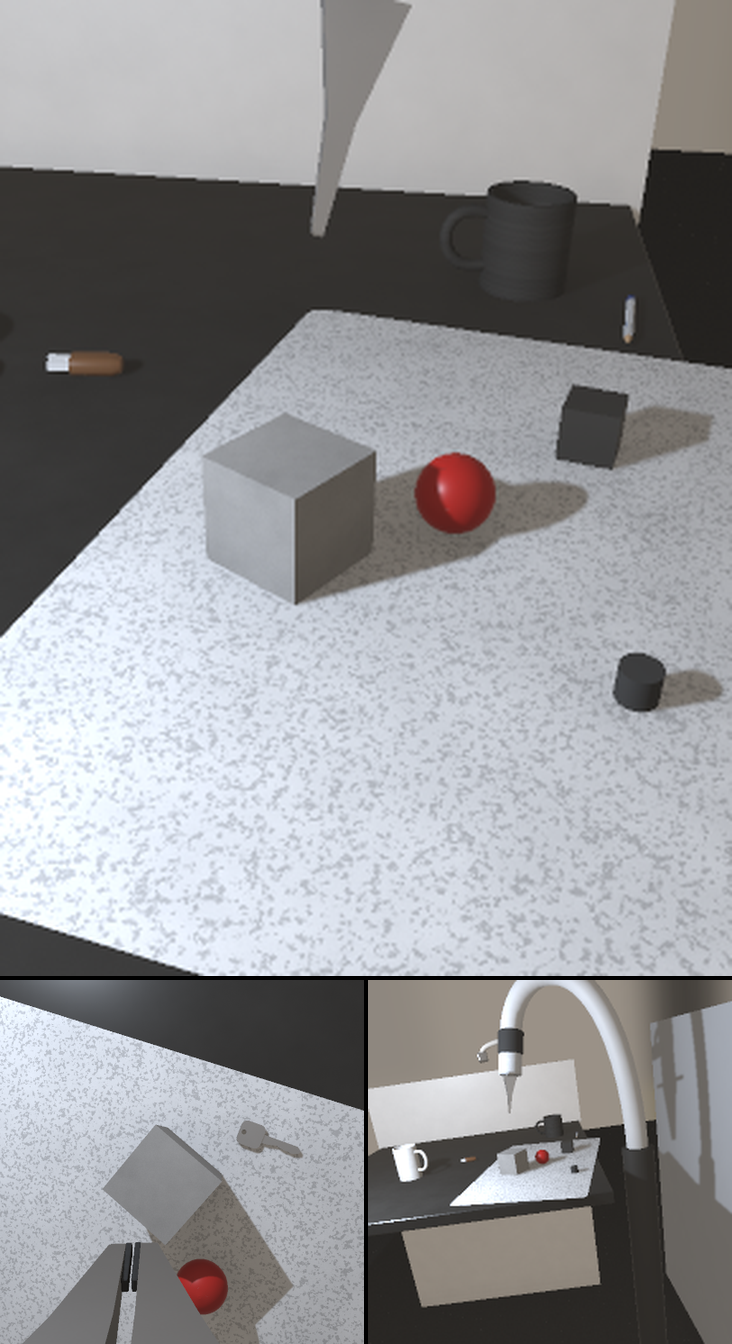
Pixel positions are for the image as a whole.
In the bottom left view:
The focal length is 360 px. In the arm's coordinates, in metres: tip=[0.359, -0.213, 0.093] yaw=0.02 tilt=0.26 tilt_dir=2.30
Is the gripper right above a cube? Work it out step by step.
Cube: at (163, 1183)
Where the gripper would land: (169, 1202)
Error right in the picture: about -0.004 m
Error up in the picture: about 0.014 m
Picture right, in the arm's axes = (cos(yaw), sin(yaw)) = (cos(0.02), sin(0.02)) = (1.000, 0.020)
Picture up, in the arm's axes = (-sin(yaw), cos(yaw)) = (-0.020, 1.000)
Move = error right * picture right + error up * picture up = -0.004 * (1.000, 0.020) + 0.014 * (-0.020, 1.000) = (-0.004, 0.014) m
Target = tip + move = (0.359, -0.213) + (-0.004, 0.014) = (0.355, -0.199) m
Length of the move = sqrt((-0.004)^2 + 0.014^2) = 0.015 m
Lined up (within 0.02 m)? 0.015 < 0.02, so yes
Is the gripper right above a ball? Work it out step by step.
Ball: at (204, 1284)
Where the gripper would land: (169, 1202)
Error right in the picture: about 0.022 m
Error up in the picture: about -0.066 m
Picture right, in the arm's axes = (cos(yaw), sin(yaw)) = (cos(0.02), sin(0.02)) = (1.000, 0.020)
Picture up, in the arm's axes = (-sin(yaw), cos(yaw)) = (-0.020, 1.000)
Move = error right * picture right + error up * picture up = 0.022 * (1.000, 0.020) + (-0.066) * (-0.020, 1.000) = (0.023, -0.066) m
Target = tip + move = (0.359, -0.213) + (0.023, -0.066) = (0.382, -0.279) m
Length of the move = sqrt(0.023^2 + (-0.066)^2) = 0.070 m
Lined up (within 0.02 m)? 0.070 >= 0.02, so no
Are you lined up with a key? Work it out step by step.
Key: at (259, 1138)
Where the gripper would land: (169, 1202)
Error right in the picture: about 0.068 m
Error up in the picture: about 0.043 m
Picture right, in the arm's axes = (cos(yaw), sin(yaw)) = (cos(0.02), sin(0.02)) = (1.000, 0.020)
Picture up, in the arm's axes = (-sin(yaw), cos(yaw)) = (-0.020, 1.000)
Move = error right * picture right + error up * picture up = 0.068 * (1.000, 0.020) + 0.043 * (-0.020, 1.000) = (0.067, 0.044) m
Target = tip + move = (0.359, -0.213) + (0.067, 0.044) = (0.426, -0.169) m
Length of the move = sqrt(0.067^2 + 0.044^2) = 0.080 m
Lined up (within 0.02 m)? 0.080 >= 0.02, so no
